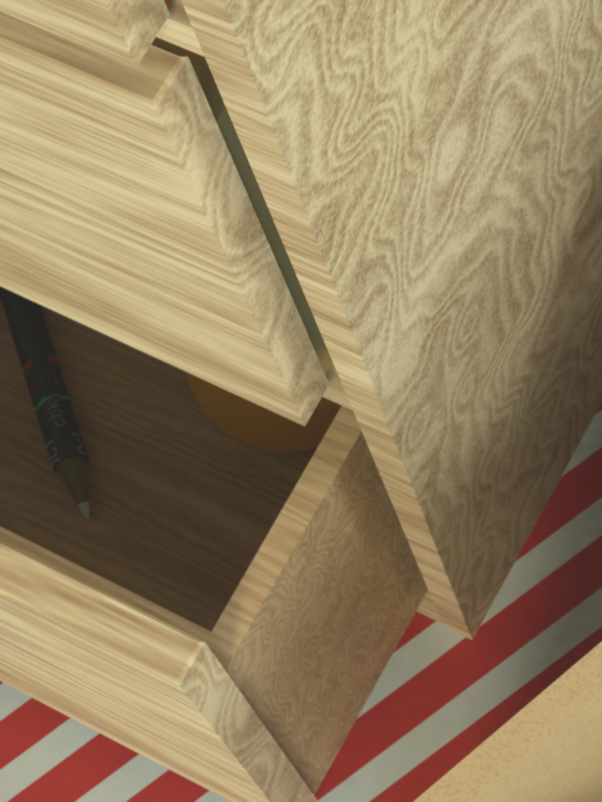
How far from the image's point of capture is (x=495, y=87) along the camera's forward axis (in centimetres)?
57.6

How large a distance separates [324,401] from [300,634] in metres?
0.10

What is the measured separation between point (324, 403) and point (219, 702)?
13.8 centimetres

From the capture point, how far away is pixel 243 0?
0.44m

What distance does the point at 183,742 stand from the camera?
2.233 ft

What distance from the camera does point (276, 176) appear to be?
0.49 meters

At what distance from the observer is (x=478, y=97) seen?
56.9 cm

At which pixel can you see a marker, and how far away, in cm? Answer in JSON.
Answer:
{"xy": [48, 394], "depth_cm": 79.1}

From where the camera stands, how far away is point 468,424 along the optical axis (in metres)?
0.67

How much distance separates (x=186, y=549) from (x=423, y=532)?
0.12m

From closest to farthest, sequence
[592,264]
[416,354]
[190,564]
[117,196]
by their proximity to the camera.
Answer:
[117,196]
[416,354]
[592,264]
[190,564]

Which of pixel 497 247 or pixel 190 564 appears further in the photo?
pixel 190 564

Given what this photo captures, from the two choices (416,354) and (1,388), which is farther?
(1,388)

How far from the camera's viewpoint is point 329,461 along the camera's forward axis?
64.3 cm

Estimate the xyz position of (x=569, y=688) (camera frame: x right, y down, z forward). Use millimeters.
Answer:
(55, 59, 522)

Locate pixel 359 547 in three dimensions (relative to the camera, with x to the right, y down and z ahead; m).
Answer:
(0.016, 0.040, 0.682)

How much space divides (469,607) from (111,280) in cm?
21.0

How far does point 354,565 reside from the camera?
0.69 meters
